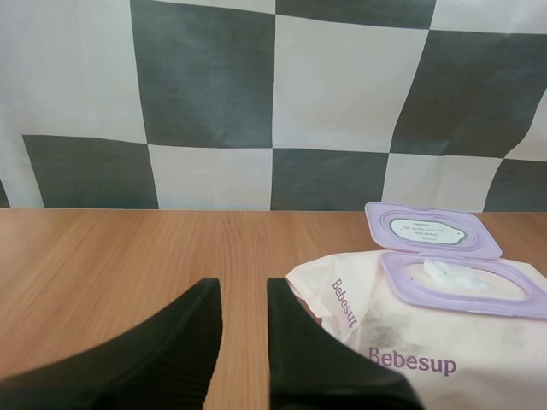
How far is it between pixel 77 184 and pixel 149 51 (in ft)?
0.664

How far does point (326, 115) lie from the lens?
399 mm

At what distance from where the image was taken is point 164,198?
0.443m

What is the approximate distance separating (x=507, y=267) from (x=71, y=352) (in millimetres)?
337

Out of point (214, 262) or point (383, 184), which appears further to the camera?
point (383, 184)

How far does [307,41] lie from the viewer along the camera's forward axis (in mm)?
348

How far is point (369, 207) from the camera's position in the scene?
0.312 m

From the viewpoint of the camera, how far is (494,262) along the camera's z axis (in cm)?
25.3

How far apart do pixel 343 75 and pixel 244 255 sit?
226mm

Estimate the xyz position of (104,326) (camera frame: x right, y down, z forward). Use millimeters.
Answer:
(-146, 102, 275)

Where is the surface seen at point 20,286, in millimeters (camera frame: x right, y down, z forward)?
(-245, 78, 310)

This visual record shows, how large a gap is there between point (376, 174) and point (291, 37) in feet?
0.664

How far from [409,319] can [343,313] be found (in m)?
0.045

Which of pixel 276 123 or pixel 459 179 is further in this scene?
pixel 459 179

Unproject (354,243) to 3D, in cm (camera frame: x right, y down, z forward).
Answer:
(8.9, 4.6, 39.5)

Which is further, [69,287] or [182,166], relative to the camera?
[182,166]

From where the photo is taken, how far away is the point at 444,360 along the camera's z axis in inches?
7.32

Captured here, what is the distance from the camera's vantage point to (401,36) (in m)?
0.331

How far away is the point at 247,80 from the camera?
1.240 ft

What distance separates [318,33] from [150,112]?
20.6 cm

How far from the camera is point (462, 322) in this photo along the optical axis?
19.6cm

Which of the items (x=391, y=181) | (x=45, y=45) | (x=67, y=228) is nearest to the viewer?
(x=45, y=45)

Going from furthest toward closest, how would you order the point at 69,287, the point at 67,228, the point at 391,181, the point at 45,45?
1. the point at 391,181
2. the point at 67,228
3. the point at 45,45
4. the point at 69,287
